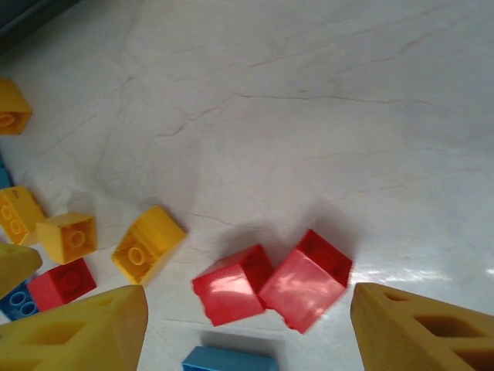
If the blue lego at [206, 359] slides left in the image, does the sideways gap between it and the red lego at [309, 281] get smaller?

no

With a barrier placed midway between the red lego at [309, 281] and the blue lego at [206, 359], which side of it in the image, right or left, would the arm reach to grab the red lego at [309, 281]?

right

